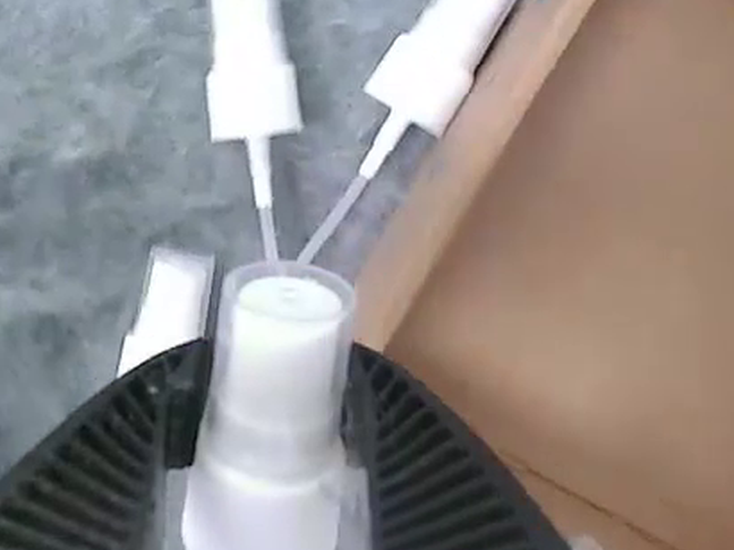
1. What's farther from the viewpoint: the spot at pixel [398, 432] or the cardboard box seen at [656, 219]?
The cardboard box seen at [656, 219] is farther.
2. Work out how far the spot at pixel [315, 235] is from the loose tops seen at [253, 76].
About 51 mm.
3. Say the depth of the spot at pixel [589, 498].
Around 261 mm.
4. Would you say the spot at pixel [265, 300] or the loose tops seen at [253, 76] is farther from the camera?
It's the loose tops seen at [253, 76].
5. Compute the depth of the spot at pixel [727, 97] in camera coordinates.
Looks like 242 mm.
6. From where the camera is, is the spot at pixel [315, 235] the more distant one compared to the spot at pixel [389, 525]? Reply YES or NO.
YES.
7. Please tell me the depth of the spot at pixel [115, 185] as seen from the camera.
It's about 232 mm away.
